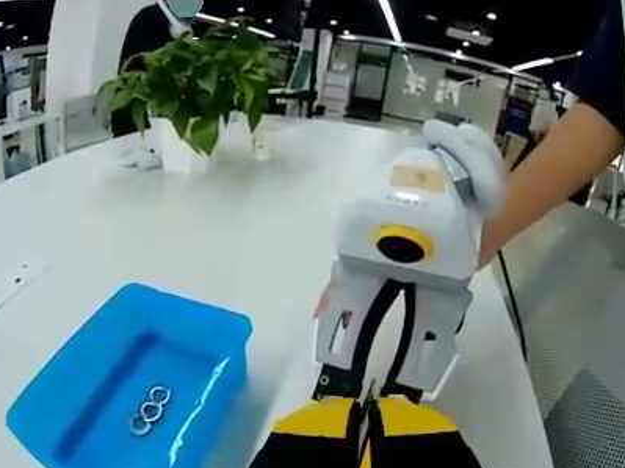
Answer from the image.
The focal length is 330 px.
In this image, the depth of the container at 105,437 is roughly 17 centimeters.
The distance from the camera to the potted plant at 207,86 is 51 centimeters.
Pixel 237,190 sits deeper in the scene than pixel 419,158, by 47 centimeters.
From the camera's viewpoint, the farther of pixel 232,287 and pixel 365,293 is pixel 232,287.
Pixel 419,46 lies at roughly 507 centimeters from the camera.
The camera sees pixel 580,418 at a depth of 19 centimeters.
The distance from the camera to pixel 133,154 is 72 centimeters.
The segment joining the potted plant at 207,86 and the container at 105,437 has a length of 52 centimeters.
